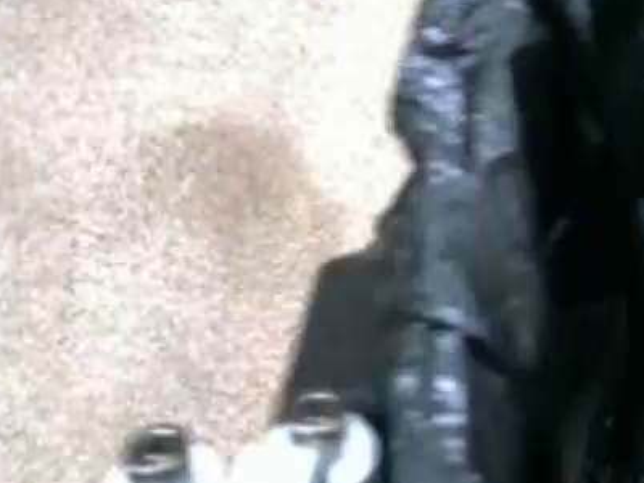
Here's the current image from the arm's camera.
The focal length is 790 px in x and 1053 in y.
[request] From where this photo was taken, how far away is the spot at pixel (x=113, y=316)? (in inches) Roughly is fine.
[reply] 17 in.
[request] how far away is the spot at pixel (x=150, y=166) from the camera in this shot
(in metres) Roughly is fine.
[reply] 0.45 m.
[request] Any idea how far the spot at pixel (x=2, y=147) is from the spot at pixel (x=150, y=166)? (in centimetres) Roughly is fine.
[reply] 8 cm.
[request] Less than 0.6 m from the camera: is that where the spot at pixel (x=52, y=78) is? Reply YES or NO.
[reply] YES.
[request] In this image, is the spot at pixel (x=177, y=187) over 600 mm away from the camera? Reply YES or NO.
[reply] NO.
